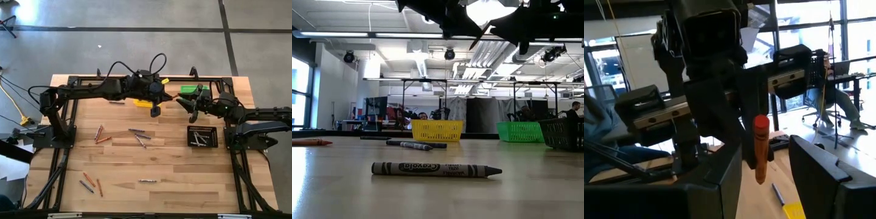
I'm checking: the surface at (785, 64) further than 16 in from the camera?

No.

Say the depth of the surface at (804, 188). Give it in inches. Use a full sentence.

Along the camera's viewing axis, the surface at (804, 188) is 3.1 in out.

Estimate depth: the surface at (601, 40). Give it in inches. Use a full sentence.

In this image, the depth of the surface at (601, 40) is roughly 120.4 in.

